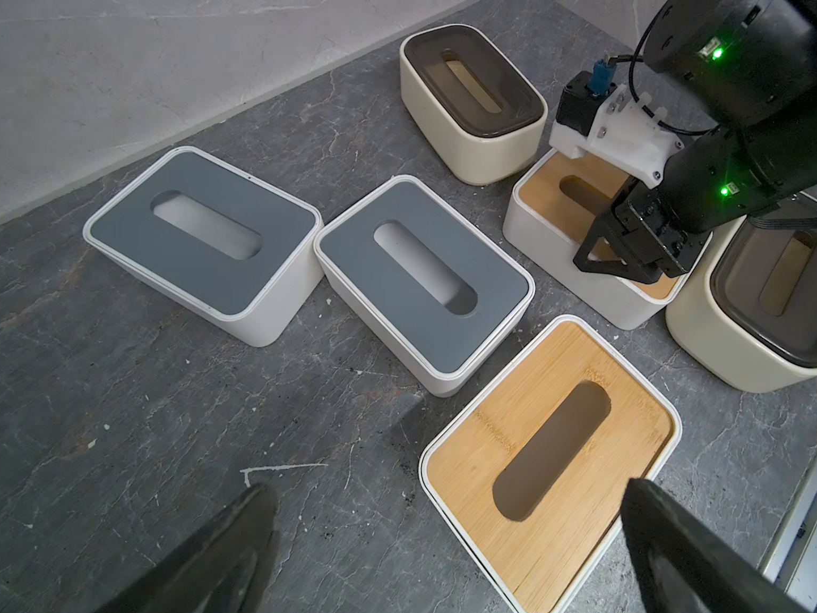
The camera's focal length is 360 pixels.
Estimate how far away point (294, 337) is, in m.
0.342
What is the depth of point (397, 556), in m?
0.271
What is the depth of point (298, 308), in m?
0.350
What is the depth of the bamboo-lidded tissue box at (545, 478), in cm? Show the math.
Actual size ≈ 17.8 cm
Edges: (470, 555), (645, 377)
Size in the image = √((645 − 470)² + (555 − 377)²) = 250 px
Depth = focal length × actual size ÷ size in the image = 360 × 17.8 ÷ 250 = 25.6 cm
